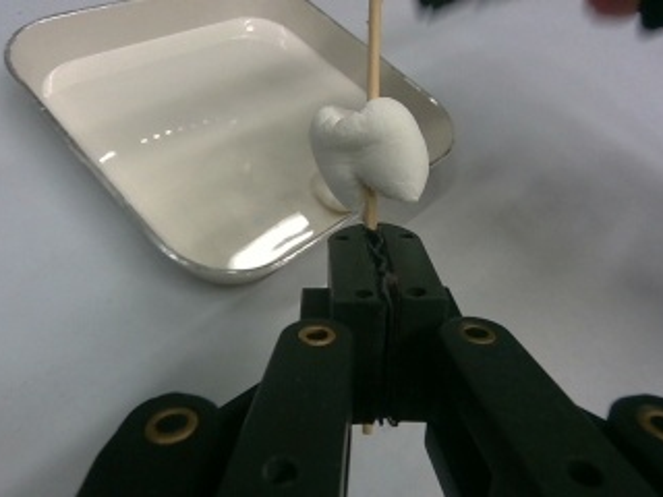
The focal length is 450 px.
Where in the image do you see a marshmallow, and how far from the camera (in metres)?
[376,145], 0.101 metres

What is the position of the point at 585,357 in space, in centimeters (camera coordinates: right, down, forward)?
(10.2, 4.4, 18.0)

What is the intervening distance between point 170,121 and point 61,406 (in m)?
0.122

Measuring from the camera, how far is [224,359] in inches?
5.66

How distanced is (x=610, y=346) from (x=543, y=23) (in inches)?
10.85

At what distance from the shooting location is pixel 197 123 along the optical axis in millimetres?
198

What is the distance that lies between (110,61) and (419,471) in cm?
21.3

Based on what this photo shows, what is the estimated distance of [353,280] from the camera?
8.6 cm

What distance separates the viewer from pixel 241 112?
0.682ft

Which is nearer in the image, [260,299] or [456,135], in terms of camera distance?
[260,299]

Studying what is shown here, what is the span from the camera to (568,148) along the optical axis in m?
0.261

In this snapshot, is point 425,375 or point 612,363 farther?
point 612,363

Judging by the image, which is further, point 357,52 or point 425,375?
point 357,52

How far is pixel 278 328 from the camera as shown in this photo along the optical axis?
15.4 centimetres

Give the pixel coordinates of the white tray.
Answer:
(98, 114)

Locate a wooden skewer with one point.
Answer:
[373,54]

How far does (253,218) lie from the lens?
17.6 centimetres

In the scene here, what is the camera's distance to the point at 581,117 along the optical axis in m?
0.284

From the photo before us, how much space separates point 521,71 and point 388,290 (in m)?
0.273

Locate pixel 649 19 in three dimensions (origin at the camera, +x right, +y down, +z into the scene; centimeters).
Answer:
(9.2, -6.6, 13.0)
